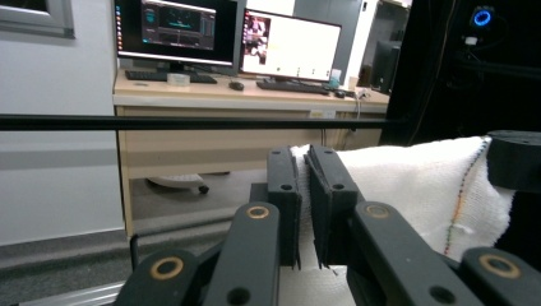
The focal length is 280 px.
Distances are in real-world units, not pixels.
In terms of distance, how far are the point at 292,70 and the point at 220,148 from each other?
71.2 centimetres

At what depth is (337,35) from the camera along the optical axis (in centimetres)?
171.8

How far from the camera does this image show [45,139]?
3.381 feet

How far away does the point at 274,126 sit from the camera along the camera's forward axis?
1.084m

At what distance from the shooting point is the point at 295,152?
11.1cm

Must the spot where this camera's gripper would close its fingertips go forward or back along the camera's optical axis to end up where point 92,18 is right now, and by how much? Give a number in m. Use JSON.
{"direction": "forward", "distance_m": 0.834}

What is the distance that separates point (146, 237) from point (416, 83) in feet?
5.021

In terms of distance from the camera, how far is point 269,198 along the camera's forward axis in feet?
0.263

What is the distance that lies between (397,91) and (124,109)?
4.058ft

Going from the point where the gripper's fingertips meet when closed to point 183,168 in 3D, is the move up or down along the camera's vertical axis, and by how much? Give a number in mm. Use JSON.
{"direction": "down", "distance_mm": 69}

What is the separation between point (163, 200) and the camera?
1.673 metres

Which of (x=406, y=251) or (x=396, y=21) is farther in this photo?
(x=396, y=21)

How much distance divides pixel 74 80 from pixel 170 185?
858 mm

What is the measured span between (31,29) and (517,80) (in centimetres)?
181.3

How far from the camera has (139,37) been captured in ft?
4.516

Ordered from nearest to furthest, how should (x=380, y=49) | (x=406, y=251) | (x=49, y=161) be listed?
1. (x=406, y=251)
2. (x=49, y=161)
3. (x=380, y=49)

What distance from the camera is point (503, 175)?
123 mm

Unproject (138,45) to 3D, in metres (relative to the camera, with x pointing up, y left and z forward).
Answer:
(0.544, 0.666, 1.385)

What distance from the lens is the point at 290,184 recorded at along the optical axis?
0.275ft

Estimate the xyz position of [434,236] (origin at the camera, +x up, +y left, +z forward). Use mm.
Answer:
(-39, -76, 128)

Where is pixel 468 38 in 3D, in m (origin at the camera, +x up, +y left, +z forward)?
(0.526, -0.909, 1.261)

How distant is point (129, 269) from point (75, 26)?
3.221 ft

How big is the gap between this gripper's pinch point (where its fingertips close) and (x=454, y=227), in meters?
0.082

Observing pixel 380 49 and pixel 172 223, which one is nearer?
pixel 172 223

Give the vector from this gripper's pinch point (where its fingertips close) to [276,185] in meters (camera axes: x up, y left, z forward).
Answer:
(-0.002, 0.008, -0.031)

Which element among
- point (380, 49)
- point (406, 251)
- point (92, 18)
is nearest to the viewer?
point (406, 251)

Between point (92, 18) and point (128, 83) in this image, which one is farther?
point (128, 83)
